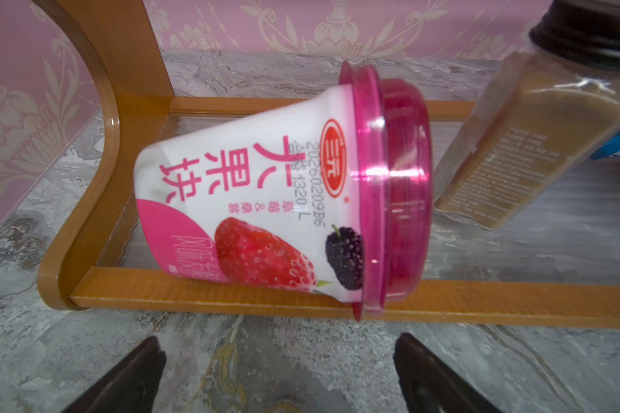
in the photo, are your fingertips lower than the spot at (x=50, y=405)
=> No.
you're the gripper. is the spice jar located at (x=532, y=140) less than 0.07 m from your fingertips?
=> No.
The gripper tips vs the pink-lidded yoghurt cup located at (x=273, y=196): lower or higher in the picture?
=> Lower.
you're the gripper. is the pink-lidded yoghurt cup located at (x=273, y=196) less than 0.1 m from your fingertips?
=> Yes.
